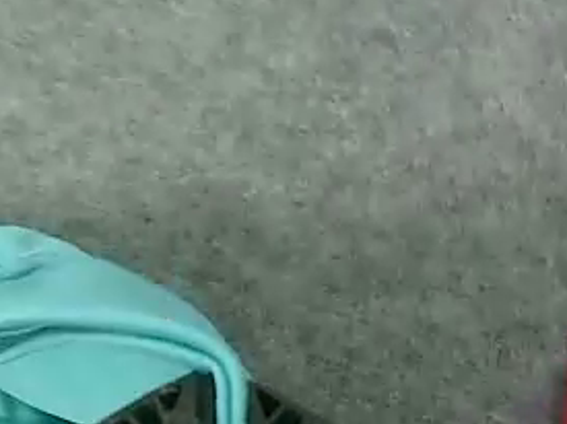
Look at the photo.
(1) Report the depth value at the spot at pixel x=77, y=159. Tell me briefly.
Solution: Approximately 33.9 centimetres.
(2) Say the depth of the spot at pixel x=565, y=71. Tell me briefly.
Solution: Maybe 37.0 centimetres.
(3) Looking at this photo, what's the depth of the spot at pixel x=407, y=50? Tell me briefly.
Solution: It's about 36.6 centimetres away.
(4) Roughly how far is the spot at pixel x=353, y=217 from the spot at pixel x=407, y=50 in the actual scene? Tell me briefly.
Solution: My estimate is 7.3 centimetres.
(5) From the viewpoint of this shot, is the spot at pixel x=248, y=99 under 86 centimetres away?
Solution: yes
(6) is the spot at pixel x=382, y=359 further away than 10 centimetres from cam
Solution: yes
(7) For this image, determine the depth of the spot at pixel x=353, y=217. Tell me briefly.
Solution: About 34.4 centimetres from the camera.
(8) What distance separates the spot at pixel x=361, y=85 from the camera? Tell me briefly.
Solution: The depth is 36.0 centimetres.
